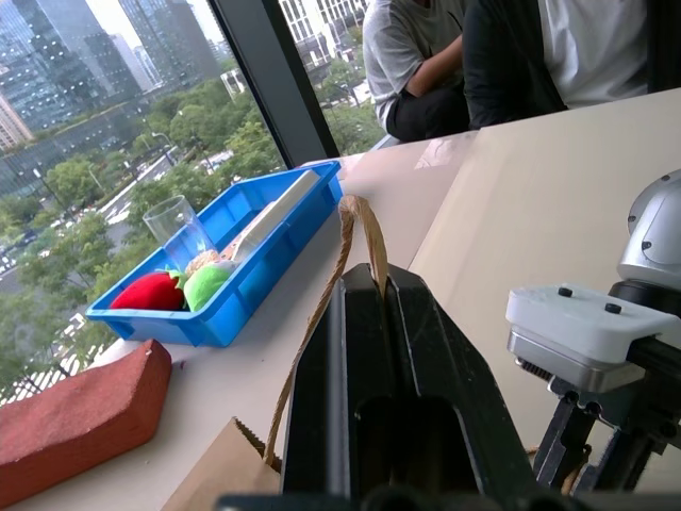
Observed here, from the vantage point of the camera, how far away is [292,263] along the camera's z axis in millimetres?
541

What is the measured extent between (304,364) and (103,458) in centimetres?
41.5

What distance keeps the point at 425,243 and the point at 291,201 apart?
0.643 feet

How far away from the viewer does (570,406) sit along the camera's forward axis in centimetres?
17.1

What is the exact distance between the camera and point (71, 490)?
0.381 m

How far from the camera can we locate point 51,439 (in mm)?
377

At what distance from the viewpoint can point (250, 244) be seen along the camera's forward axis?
0.509 meters

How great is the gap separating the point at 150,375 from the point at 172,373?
0.039 metres

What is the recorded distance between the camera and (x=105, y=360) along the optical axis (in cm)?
52.1

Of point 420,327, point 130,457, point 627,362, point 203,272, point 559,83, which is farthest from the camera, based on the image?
point 559,83

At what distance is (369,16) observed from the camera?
3.319ft

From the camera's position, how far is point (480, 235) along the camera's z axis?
1.408 ft

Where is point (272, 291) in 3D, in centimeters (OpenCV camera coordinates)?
(-7.7, 3.6, 50.7)

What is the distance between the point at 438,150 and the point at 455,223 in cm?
29.0

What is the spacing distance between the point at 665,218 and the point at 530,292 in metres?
0.076

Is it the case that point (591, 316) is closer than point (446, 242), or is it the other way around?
point (591, 316)

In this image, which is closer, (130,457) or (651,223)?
(651,223)

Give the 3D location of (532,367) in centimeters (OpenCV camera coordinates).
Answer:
(7.7, 4.2, 16.6)

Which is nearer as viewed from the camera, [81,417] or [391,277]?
[391,277]

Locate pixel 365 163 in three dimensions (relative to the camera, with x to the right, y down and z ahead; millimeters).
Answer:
(50, -176, 762)

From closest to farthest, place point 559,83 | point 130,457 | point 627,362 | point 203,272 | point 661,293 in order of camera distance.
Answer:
point 627,362 < point 661,293 < point 130,457 < point 203,272 < point 559,83

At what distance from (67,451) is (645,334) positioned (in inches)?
17.35

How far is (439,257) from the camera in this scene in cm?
42.7
